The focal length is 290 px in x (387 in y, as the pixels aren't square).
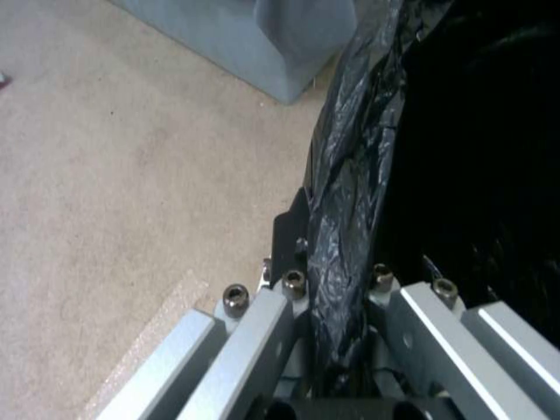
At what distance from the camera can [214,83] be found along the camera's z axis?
69.1 cm

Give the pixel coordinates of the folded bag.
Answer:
(344, 233)

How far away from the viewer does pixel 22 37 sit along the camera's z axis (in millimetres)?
923

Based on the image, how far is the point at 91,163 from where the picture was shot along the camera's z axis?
24.55 inches

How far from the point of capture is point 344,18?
0.467m

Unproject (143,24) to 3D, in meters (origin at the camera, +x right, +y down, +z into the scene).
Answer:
(-0.419, -0.431, 0.863)

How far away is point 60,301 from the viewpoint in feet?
1.581

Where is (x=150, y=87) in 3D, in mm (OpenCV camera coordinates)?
(-332, -239, 719)

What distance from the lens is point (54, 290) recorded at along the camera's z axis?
49.3 cm

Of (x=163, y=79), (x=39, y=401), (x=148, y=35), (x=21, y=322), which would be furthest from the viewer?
(x=148, y=35)

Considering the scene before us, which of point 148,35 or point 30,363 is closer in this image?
point 30,363

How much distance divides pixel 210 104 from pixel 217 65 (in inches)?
4.19

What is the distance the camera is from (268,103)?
635 mm

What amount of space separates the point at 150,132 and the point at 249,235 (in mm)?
330

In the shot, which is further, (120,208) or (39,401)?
(120,208)

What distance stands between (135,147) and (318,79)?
1.392 feet

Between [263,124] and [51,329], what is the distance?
46.6cm

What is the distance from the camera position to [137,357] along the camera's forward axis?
421mm
